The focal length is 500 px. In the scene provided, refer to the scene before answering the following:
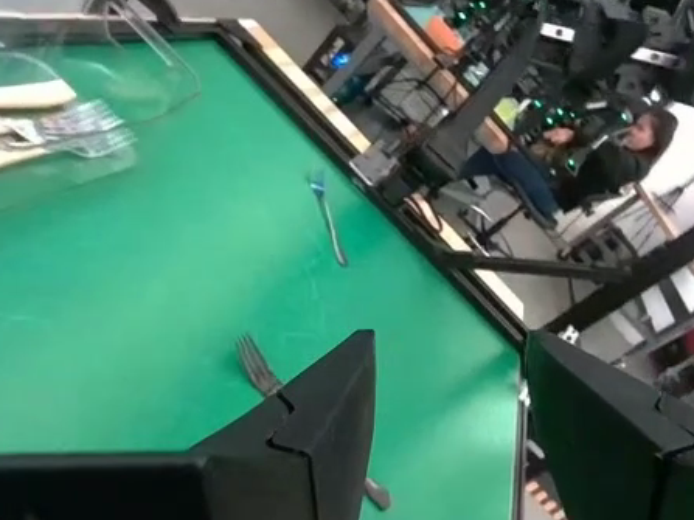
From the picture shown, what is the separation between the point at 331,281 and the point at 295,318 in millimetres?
92

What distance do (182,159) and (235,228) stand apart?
9.7 cm

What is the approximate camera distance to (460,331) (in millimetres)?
745

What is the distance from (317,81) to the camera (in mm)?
2649

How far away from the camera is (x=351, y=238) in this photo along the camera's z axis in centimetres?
70.4

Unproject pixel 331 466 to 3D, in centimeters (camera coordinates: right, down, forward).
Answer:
(-0.2, 2.8, 6.7)

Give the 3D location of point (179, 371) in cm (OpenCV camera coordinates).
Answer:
(-12.9, 8.7, 40.7)

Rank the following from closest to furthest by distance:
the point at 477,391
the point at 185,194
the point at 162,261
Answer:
the point at 162,261
the point at 185,194
the point at 477,391

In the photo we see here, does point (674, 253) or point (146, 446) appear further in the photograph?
point (674, 253)

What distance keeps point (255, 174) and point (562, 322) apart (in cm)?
54.8

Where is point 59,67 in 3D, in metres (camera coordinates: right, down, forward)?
(-0.280, -0.189, 0.528)

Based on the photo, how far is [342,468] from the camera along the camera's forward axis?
2.88 inches

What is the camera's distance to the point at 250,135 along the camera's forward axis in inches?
27.17

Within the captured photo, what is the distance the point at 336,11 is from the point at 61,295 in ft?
14.533

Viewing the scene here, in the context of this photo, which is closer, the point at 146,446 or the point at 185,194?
the point at 146,446

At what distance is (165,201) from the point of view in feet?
1.691

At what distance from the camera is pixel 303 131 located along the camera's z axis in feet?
2.627

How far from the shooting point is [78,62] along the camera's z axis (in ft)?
1.800

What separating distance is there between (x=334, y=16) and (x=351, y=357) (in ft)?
14.884

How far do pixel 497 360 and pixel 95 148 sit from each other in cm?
60.0

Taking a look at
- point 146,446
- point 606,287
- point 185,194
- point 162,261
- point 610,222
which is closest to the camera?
point 146,446

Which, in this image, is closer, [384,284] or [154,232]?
[154,232]

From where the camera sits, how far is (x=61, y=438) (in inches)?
12.91
